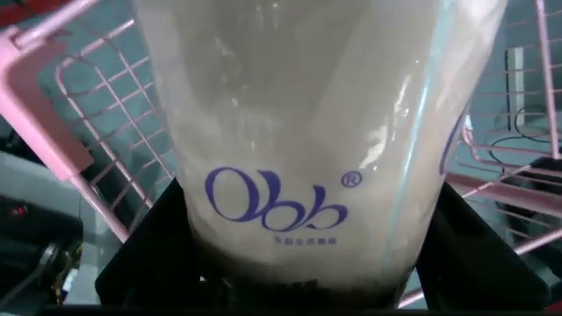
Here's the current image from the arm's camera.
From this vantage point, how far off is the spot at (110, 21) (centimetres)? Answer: approx. 78.0 centimetres
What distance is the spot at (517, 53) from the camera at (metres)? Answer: approx. 1.067 metres
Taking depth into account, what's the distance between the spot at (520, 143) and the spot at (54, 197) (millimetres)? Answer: approx. 1545 millimetres
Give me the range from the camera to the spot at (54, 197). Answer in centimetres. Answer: approx. 63.9 centimetres
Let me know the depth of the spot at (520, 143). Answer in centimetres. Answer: approx. 112.6 centimetres
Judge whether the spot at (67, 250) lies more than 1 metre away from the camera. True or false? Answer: false
